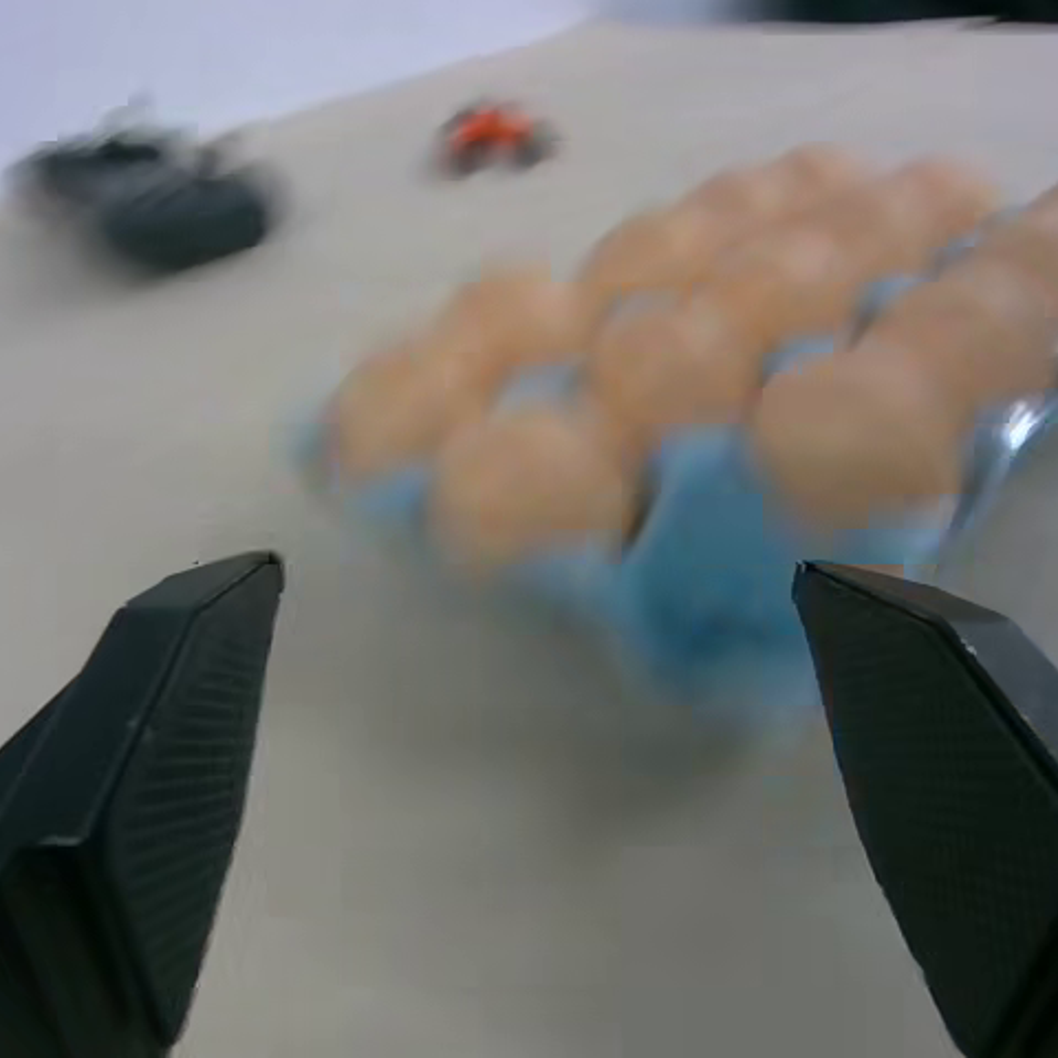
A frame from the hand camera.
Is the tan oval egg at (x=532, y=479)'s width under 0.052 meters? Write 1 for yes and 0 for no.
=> 1
